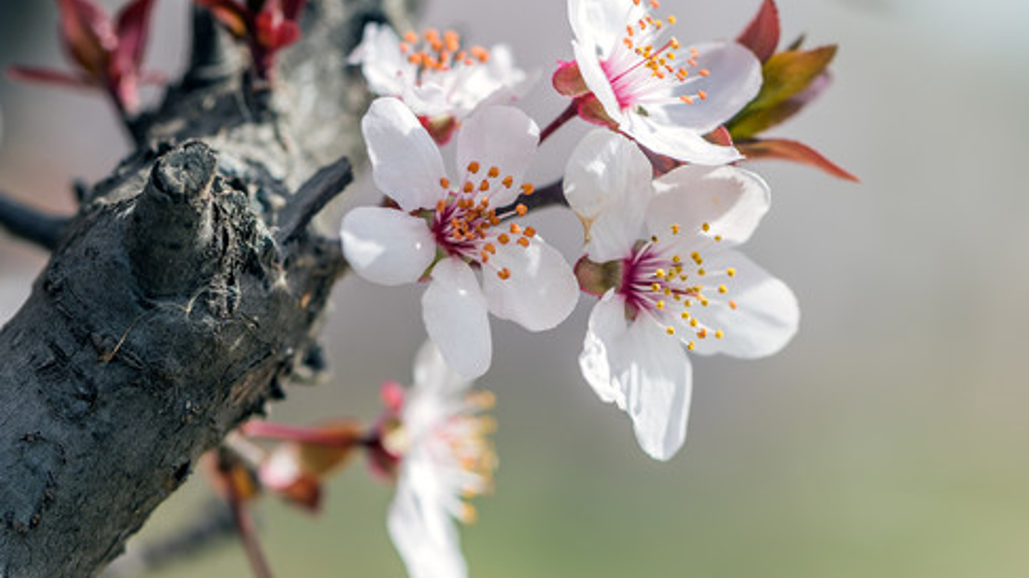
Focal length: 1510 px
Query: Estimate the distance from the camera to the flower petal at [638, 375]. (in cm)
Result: Approx. 11.1 cm
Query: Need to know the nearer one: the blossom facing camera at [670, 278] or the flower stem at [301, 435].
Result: The blossom facing camera
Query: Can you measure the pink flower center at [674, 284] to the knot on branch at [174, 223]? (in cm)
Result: Approx. 3.8 cm
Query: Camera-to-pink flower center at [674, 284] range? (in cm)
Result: Approx. 11.6 cm
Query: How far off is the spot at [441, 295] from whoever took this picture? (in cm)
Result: Approx. 10.6 cm
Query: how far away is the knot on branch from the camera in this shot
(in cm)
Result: Approx. 9.9 cm
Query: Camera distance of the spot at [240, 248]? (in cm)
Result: Approx. 10.4 cm
